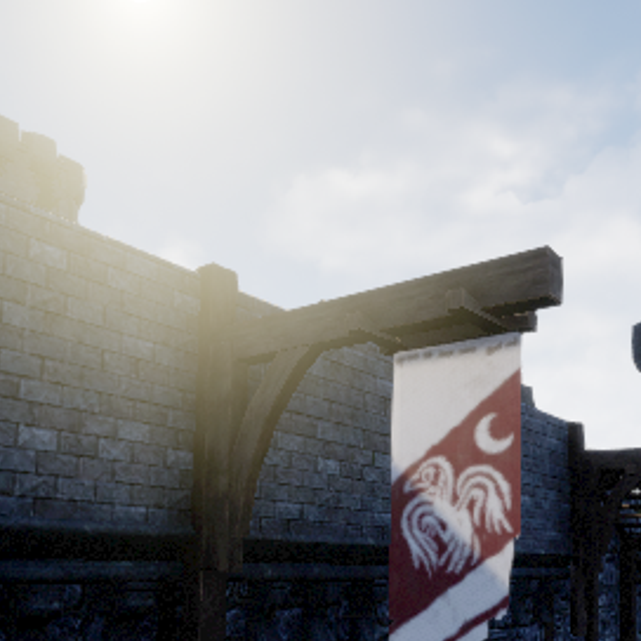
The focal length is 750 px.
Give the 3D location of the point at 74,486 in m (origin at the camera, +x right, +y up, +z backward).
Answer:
(-2.01, -1.35, -5.84)

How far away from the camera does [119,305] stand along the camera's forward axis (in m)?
6.62

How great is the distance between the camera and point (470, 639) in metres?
5.44

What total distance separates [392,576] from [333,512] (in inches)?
107

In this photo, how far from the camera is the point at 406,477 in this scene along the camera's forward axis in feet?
20.2

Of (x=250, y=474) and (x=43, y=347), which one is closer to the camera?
(x=43, y=347)

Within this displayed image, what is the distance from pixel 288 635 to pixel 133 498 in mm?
3233

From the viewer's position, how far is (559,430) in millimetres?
14629

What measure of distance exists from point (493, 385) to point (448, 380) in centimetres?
38

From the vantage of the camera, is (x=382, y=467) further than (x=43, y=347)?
Yes

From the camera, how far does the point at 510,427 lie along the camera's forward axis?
5.75 metres

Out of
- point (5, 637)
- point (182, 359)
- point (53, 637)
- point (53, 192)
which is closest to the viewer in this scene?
point (5, 637)

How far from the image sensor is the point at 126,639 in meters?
6.34

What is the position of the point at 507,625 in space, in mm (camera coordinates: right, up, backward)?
(3322, -5423, -12940)

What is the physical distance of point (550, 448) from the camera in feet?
46.4

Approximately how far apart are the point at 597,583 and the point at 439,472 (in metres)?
12.1

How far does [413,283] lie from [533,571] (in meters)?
8.99

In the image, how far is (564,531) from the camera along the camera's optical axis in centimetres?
1422

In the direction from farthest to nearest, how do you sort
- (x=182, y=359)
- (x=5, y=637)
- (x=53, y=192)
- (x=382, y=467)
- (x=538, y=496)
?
(x=53, y=192) → (x=538, y=496) → (x=382, y=467) → (x=182, y=359) → (x=5, y=637)

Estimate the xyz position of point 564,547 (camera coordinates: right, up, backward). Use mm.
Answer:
(4546, -4326, -14122)

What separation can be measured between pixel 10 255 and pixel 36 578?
8.29 ft

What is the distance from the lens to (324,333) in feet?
21.0
